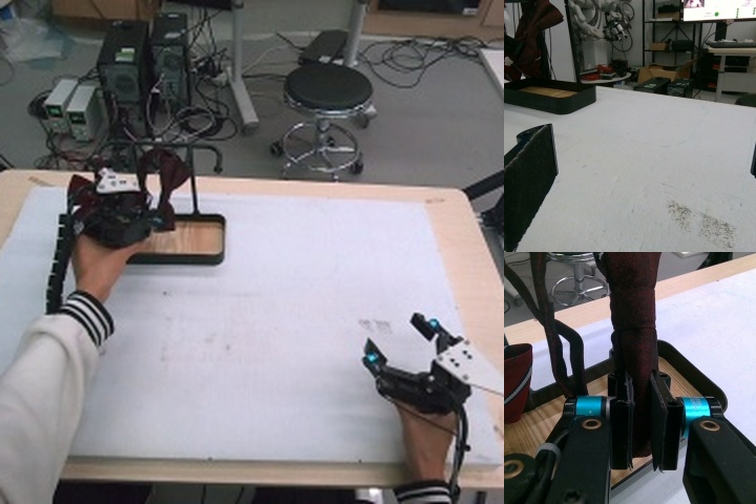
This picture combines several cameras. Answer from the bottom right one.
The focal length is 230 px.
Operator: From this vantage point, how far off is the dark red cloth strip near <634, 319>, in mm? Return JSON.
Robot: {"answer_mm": 88}
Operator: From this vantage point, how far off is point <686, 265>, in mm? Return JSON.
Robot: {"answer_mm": 1882}
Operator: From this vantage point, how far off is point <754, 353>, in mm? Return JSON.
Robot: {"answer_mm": 285}
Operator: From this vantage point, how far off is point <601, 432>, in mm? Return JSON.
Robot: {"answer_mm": 66}
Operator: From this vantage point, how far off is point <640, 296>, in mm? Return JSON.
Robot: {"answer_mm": 86}
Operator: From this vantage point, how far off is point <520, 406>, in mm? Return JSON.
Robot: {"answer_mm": 145}
